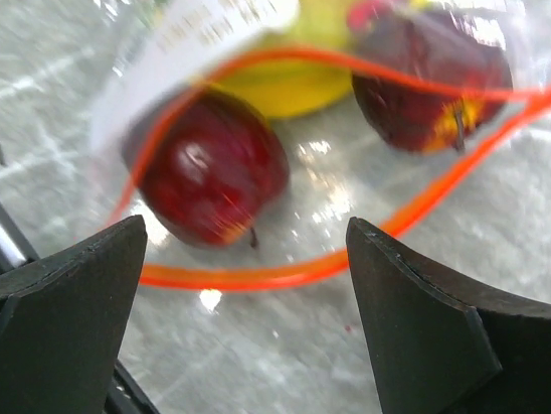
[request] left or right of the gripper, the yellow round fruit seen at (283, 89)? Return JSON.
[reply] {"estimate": "right"}
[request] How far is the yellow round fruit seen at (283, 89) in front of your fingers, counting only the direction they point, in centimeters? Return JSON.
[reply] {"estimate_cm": 9.9}
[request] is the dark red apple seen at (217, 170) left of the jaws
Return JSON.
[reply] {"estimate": true}
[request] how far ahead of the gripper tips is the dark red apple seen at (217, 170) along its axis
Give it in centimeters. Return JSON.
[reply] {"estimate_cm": 3.6}
